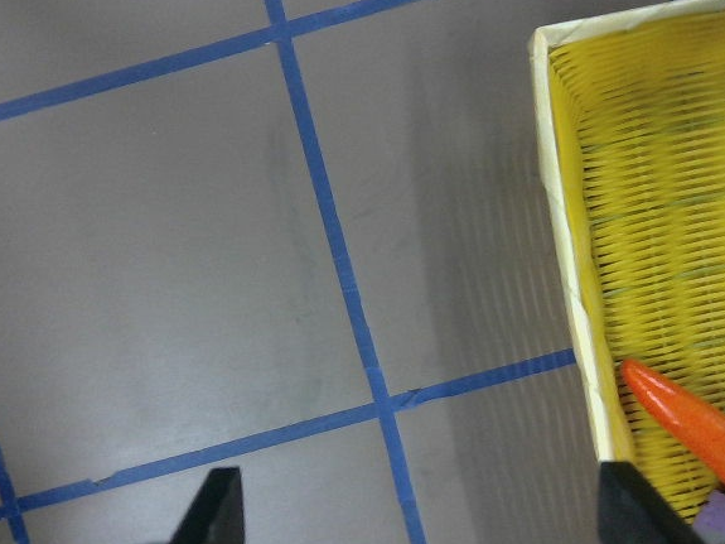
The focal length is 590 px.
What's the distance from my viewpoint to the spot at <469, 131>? Looks like 352 mm.
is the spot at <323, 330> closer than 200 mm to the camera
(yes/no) No.
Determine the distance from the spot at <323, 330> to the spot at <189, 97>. Around 162 mm, point to point.
